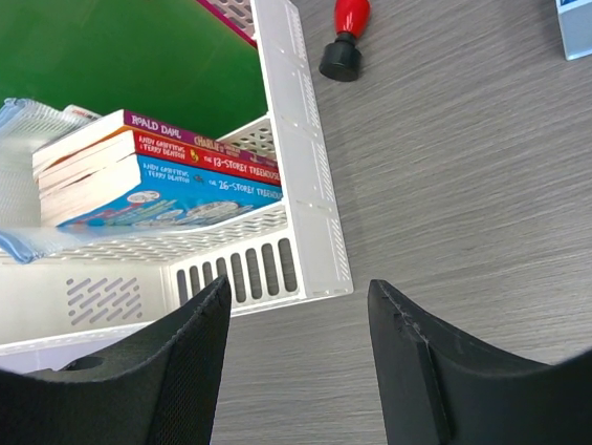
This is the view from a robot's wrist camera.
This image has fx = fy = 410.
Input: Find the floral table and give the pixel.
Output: I'd need a view that shows the floral table, and this one doesn't.
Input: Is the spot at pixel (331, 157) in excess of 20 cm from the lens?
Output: yes
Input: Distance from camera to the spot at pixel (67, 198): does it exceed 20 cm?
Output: yes
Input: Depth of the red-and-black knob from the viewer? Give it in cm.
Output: 40.2 cm
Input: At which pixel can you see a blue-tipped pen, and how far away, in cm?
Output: I can't find the blue-tipped pen in this picture.
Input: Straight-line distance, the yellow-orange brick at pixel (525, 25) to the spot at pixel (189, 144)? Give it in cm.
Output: I don't see a yellow-orange brick.
